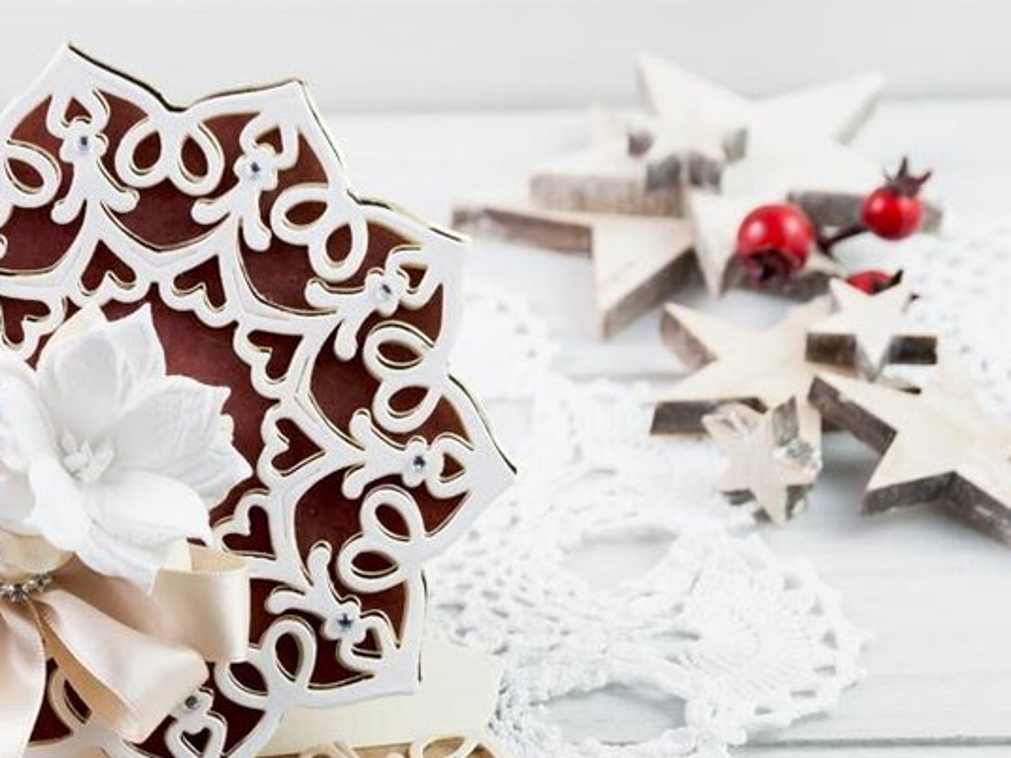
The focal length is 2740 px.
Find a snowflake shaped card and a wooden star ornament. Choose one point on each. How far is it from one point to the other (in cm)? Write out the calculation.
Snowflake shaped card: at (127, 494), depth ~ 47.4 cm
Wooden star ornament: at (696, 185), depth ~ 73.1 cm
Gap across the image ~ 16.1 cm
Depth gap = 73.1 - 47.4 = 25.7 cm
Total distance = sqrt(gap across the image**2 + depth gap**2) = sqrt(16.1**2 + 25.7**2) = 30.3 cm
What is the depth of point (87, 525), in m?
0.47
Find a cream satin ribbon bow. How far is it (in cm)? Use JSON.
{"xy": [4, 638], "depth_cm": 49.3}
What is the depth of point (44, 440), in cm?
47.3
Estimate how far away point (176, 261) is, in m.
0.50
